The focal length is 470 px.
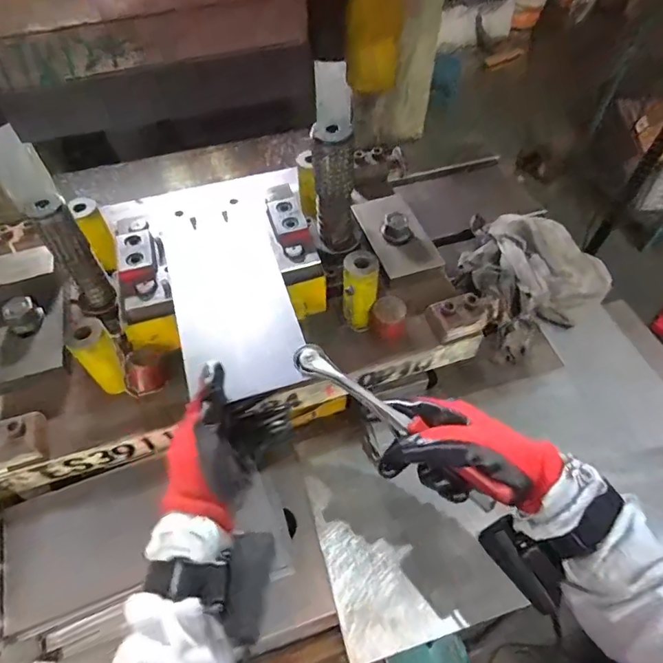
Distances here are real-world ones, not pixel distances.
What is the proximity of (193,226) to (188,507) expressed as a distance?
34.5 cm

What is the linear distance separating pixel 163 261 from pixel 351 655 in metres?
0.481

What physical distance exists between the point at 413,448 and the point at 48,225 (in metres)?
0.409

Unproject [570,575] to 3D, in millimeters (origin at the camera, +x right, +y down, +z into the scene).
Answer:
(183, 187, 362)

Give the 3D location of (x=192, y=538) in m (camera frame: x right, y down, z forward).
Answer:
(-0.105, 0.155, 0.355)

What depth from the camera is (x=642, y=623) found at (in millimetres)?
333

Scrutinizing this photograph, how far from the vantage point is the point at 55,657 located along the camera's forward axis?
0.498m

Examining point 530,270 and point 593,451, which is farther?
point 530,270

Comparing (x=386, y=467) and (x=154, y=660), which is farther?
(x=386, y=467)

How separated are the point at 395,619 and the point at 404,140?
2.962ft

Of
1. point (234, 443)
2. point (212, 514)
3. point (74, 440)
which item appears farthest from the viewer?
point (74, 440)

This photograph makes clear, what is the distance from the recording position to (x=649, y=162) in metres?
1.963

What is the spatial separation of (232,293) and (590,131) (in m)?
2.376

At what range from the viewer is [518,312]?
76.1 centimetres

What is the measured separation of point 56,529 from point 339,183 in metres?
0.477

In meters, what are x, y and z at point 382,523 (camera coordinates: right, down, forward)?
(0.063, 0.236, 0.582)

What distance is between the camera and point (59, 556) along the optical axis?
0.485 m

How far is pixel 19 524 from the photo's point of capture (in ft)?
1.571

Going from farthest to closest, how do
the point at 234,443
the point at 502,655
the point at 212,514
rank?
the point at 502,655, the point at 234,443, the point at 212,514

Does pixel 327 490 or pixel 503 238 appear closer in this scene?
pixel 327 490

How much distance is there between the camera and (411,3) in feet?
2.688

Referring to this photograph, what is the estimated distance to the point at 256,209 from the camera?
0.596 metres

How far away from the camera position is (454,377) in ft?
2.309
